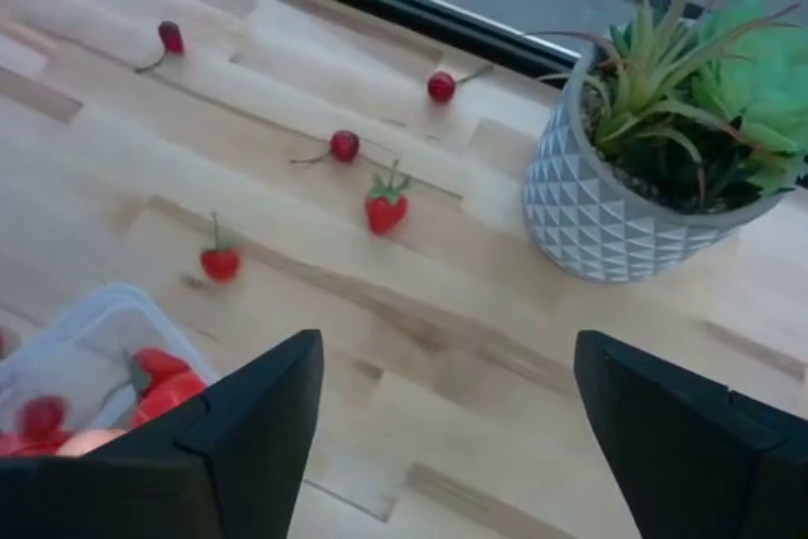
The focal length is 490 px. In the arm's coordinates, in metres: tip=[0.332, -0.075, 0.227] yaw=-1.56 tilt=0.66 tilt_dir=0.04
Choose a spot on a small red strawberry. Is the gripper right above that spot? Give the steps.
Small red strawberry: at (386, 202)
Where the gripper would land: (439, 395)
Offset right in the image ≈ -0.036 m
Offset up in the image ≈ 0.130 m
Image right, in the arm's axes = (cos(yaw), sin(yaw)) = (cos(-1.56), sin(-1.56)) = (0.011, -1.000)
Image up, in the arm's axes = (-sin(yaw), cos(yaw)) = (1.000, 0.011)
Move = offset right · image right + offset up · image up = -0.036 · (0.011, -1.000) + 0.130 · (1.000, 0.011) = (0.130, 0.037) m
New position = tip + move = (0.332, -0.075) + (0.130, 0.037) = (0.462, -0.038) m
Length of the move = √(0.130² + 0.037²) = 0.135 m
Lined up (within 0.02 m)? 0.135 ≥ 0.02, so no
